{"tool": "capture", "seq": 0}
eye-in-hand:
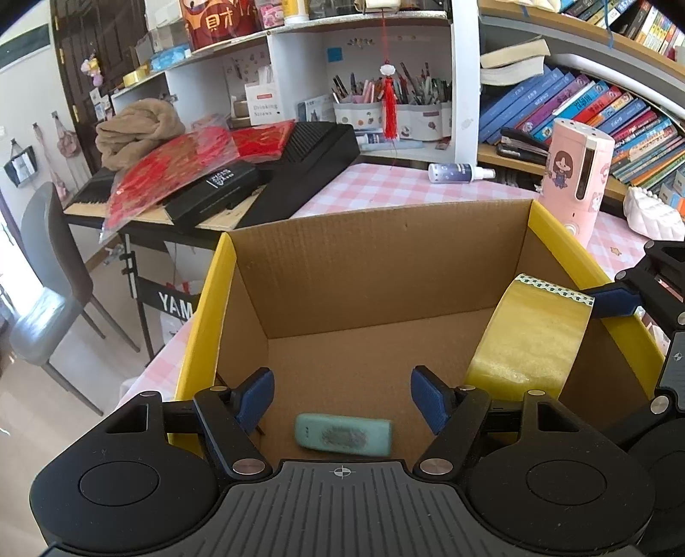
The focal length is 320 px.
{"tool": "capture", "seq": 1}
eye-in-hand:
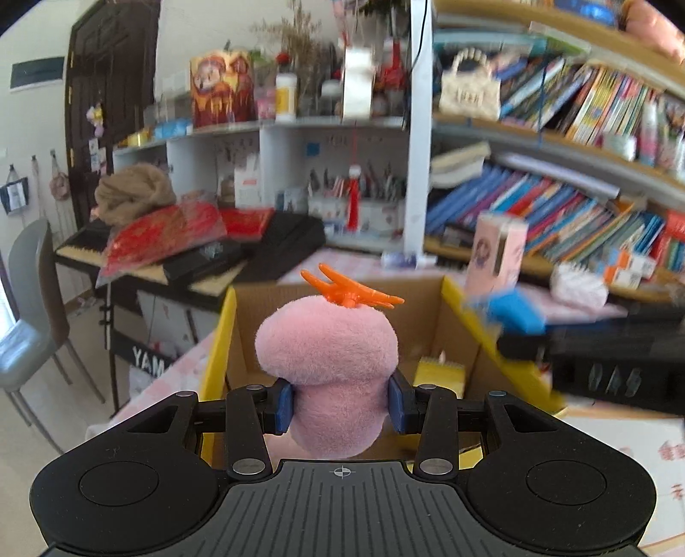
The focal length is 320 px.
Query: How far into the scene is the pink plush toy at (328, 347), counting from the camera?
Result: ~4.4in.
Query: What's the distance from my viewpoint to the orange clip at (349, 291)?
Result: ~5.2in.
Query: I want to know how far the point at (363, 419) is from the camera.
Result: ~4.7in.
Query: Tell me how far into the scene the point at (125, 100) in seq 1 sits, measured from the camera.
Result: ~44.0in.
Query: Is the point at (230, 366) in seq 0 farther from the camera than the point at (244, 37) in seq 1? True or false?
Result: False.
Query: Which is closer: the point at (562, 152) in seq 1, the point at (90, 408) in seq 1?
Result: The point at (562, 152) in seq 1.
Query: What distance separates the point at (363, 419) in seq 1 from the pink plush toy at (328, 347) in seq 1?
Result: ~1.3in.
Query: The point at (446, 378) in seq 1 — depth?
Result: ~10.0in.
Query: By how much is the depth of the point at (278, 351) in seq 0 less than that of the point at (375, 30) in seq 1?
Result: 14.5in.
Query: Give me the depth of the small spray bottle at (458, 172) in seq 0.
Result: ~18.8in.
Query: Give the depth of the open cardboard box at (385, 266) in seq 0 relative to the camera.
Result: ~9.5in.
